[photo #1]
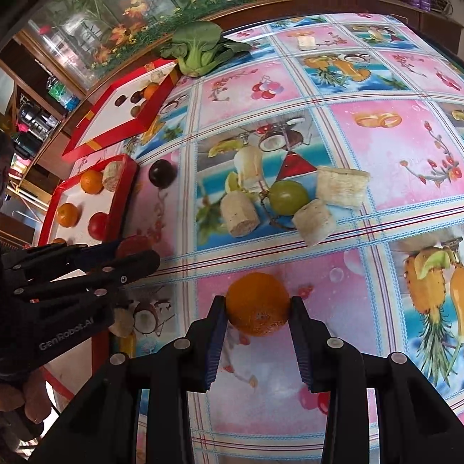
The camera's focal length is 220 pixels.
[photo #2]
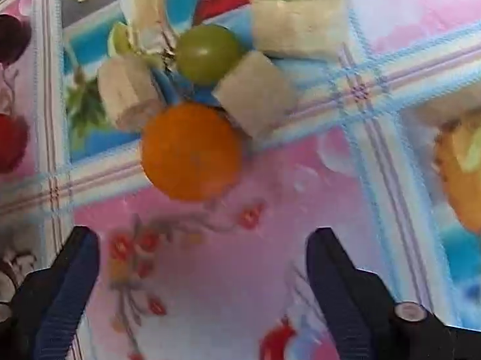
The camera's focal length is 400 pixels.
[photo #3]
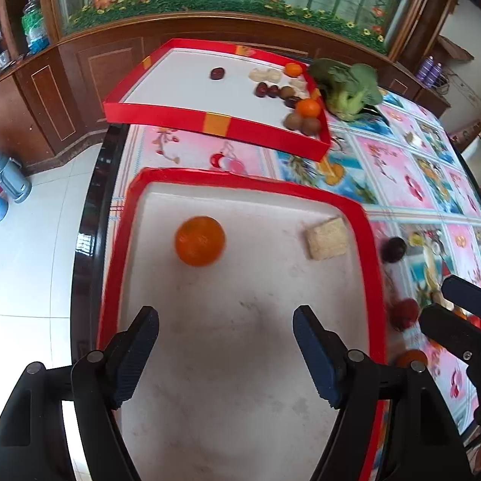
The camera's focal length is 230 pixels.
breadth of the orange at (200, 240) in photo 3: 3.4 cm
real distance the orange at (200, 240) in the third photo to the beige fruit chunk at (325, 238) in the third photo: 9.5 cm
